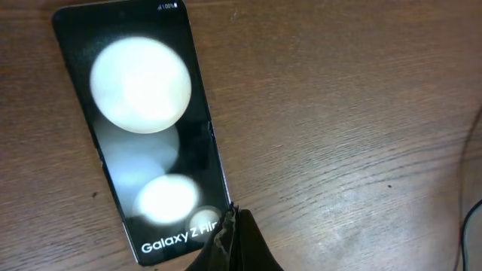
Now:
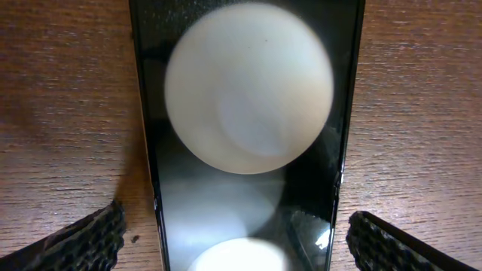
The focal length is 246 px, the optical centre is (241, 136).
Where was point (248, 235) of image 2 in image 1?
[165, 173]
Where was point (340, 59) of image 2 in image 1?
[188, 57]
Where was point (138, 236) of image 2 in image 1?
[96, 192]
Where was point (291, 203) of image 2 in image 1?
[187, 147]
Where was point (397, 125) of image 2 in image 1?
[240, 88]
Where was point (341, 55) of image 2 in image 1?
[188, 54]
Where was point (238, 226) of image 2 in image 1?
[157, 167]
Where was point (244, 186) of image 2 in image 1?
[154, 140]
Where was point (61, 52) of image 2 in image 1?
[23, 82]
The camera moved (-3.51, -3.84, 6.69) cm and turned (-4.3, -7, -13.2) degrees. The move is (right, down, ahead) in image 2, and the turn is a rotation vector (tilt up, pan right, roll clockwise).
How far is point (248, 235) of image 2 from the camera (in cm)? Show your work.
Same point in image 1: (165, 173)
Lens distortion: small
With the camera's turn undone = (165, 173) rotated by (4.3, 7, 13.2) degrees = (193, 139)
Parallax in y = 139 - 235 = -96 px
Pixels from centre = 139 - 136 = 3 px
Depth = (focal length × move down - pixels from centre × move ahead) / parallax = (246 × (-3.84) - 3 × 6.69) / (-96) = (-944.64 - 20.07) / (-96) = -964.71 / (-96) = 10.0 cm
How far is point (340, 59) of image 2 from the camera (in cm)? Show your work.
Same point in image 1: (188, 57)
Lens distortion: small
With the camera's turn undone = (188, 57) rotated by (4.3, 7, 13.2) degrees = (239, 31)
Parallax in x = 239 - 340 = -101 px
Pixels from centre = 239 - 241 = -2 px
Depth = (focal length × move right - pixels from centre × move ahead) / parallax = (246 × (-3.51) - (-2) × 6.69) / (-101) = (-863.46 - (-13.38)) / (-101) = -850.08 / (-101) = 8.4 cm
